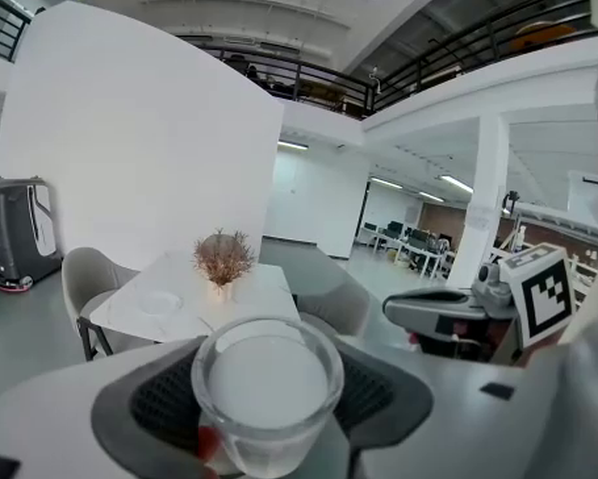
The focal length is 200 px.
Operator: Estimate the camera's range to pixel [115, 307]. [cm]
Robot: approximately 45.9 cm
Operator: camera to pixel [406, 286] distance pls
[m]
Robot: approximately 3.877 m
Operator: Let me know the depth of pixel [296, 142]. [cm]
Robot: approximately 388.9 cm
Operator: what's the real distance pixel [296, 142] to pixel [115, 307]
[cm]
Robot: approximately 413.0 cm
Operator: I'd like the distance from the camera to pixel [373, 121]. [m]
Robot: approximately 2.902 m
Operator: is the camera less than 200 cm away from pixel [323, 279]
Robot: no
